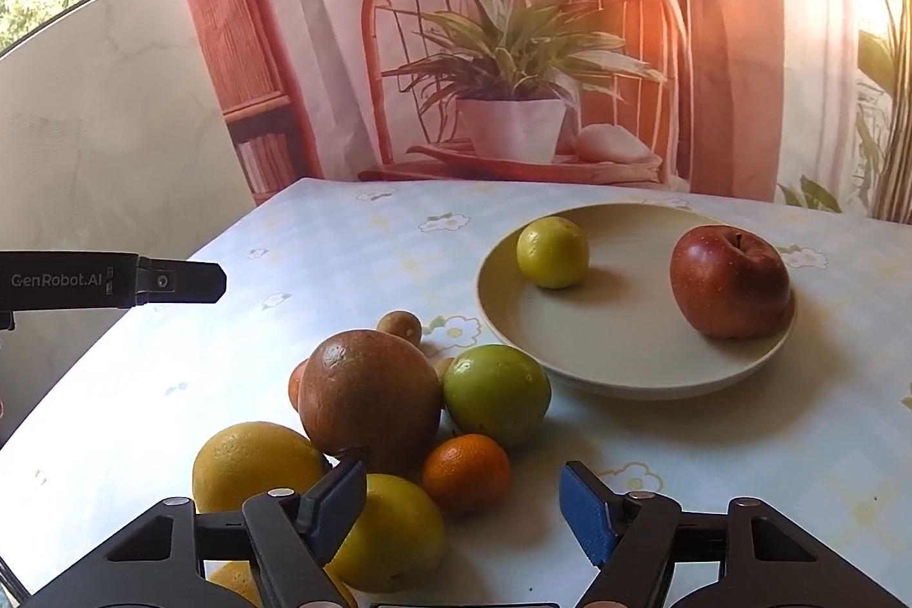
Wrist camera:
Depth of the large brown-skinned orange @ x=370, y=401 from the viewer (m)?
0.191
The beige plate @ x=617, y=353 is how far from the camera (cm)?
25.5
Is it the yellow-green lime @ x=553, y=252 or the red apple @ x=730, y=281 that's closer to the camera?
red apple
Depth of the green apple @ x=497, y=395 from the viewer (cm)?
20.0
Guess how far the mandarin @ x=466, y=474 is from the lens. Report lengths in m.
0.184
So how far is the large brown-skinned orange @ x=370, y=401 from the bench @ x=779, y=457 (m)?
0.186
